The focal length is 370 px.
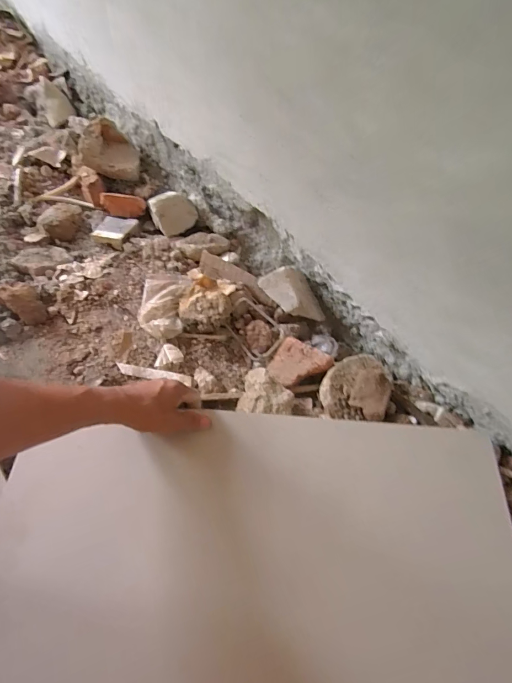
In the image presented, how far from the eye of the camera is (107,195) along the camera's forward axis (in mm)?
748

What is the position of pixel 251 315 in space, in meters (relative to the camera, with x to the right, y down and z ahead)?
(-0.007, -0.043, 0.624)

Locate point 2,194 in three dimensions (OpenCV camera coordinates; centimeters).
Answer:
(-50.0, -29.0, 73.5)

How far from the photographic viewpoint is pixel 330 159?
0.463m

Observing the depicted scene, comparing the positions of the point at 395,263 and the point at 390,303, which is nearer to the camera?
the point at 395,263

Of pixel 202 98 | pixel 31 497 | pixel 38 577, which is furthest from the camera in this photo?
pixel 202 98

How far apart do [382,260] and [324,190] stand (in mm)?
122

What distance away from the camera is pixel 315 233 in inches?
22.04

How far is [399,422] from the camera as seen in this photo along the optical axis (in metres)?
0.504

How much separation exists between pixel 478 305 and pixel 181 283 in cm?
45.1

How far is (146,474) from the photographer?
1.538ft

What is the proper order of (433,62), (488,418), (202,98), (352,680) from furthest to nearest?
1. (202,98)
2. (488,418)
3. (352,680)
4. (433,62)

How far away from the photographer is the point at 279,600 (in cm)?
40.1

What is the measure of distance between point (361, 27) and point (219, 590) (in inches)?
22.95

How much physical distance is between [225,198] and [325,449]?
47.7cm

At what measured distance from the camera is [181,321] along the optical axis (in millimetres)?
604

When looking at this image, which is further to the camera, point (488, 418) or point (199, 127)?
point (199, 127)

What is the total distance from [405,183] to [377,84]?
0.098 meters

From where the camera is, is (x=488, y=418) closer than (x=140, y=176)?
Yes

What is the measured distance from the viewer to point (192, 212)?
27.41 inches

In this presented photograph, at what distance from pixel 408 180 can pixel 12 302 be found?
1.911ft

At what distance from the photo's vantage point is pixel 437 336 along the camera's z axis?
0.481m

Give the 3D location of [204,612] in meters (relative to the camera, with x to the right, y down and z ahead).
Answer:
(-0.055, 0.288, 0.396)
